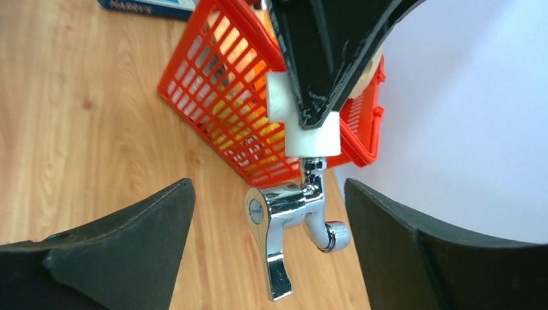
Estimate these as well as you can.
Query: Is the silver faucet left or right of the gripper, and by how much? Tell me briefly.
Result: For the silver faucet: 1.4 centimeters to the right.
Query: What is the distance that the fingertips are from the white fitting located at (x=309, y=142)? Tell me briefly.
Result: 4.4 centimeters from the fingertips.
